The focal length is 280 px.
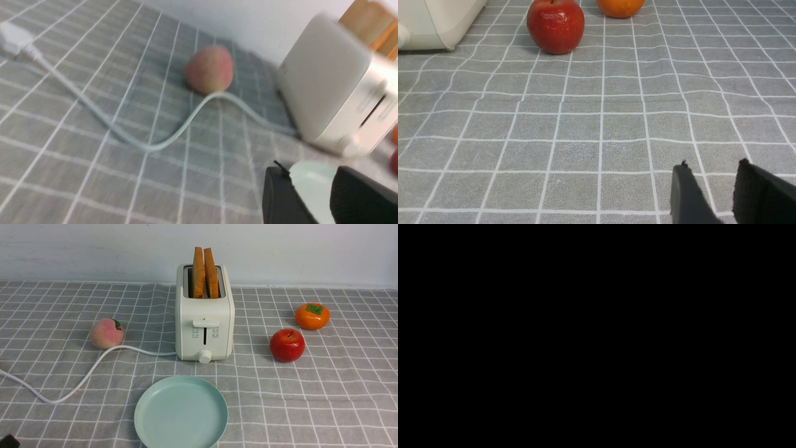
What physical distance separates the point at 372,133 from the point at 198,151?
0.974ft

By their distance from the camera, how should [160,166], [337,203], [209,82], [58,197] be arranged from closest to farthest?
[337,203] → [58,197] → [160,166] → [209,82]

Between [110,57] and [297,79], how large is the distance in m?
0.336

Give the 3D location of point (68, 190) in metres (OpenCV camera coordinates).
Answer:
(-0.111, 0.063, 0.236)

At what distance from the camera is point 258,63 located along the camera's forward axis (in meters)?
0.696

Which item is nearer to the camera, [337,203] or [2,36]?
[337,203]

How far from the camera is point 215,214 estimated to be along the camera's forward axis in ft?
0.967

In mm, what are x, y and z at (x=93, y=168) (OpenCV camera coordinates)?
(-100, 50, 263)

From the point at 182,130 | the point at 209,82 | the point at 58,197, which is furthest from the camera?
the point at 209,82

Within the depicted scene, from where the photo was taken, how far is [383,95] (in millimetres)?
415

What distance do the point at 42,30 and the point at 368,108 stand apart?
0.481m

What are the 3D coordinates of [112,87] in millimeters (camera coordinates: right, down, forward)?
(-116, -37, 367)

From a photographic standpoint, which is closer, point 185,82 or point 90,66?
point 90,66

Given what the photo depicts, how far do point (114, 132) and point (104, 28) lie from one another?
0.806 ft

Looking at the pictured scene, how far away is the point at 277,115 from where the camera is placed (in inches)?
20.24

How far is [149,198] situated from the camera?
27.0cm

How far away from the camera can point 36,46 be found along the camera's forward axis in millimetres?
356

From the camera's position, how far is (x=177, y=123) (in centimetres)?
37.5

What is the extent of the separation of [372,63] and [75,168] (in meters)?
0.400

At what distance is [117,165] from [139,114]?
0.089m

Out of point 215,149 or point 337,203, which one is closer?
point 337,203

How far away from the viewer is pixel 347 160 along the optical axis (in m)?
0.499

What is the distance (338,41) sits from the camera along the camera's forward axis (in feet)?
1.530
